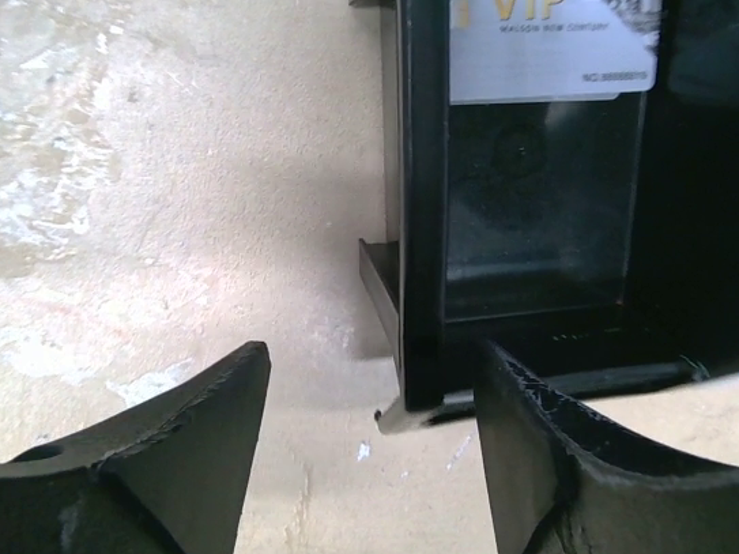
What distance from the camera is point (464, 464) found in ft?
0.771

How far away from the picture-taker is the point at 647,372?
18.0cm

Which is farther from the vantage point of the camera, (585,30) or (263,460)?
(263,460)

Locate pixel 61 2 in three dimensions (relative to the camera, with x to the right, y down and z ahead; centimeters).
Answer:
(-9.0, -8.1, 15.7)

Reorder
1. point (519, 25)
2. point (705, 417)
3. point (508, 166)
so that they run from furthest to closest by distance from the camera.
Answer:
1. point (705, 417)
2. point (508, 166)
3. point (519, 25)

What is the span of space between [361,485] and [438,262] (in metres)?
0.143

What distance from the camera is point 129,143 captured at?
6.77 inches

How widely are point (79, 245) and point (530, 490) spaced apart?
0.525 ft

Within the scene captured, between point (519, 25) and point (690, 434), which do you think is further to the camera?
point (690, 434)

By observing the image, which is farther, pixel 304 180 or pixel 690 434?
pixel 690 434

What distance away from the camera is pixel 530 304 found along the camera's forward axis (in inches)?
8.41

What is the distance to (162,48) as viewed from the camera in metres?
0.165

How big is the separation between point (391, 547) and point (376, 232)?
149 millimetres

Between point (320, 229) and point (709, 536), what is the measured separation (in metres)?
0.159

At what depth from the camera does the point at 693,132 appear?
0.567 ft

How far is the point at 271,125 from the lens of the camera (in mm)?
177

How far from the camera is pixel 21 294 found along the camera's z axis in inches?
7.17

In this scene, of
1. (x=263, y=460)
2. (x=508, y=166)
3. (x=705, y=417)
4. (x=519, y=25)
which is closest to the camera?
(x=519, y=25)

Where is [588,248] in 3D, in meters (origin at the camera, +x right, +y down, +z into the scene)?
(0.089, -0.012, 0.209)

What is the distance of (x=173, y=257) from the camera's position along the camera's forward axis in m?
0.186

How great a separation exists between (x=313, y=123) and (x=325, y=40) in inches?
1.05

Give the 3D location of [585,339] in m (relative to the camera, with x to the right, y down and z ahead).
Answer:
(0.083, 0.024, 0.199)

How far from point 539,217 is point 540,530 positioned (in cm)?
14.0
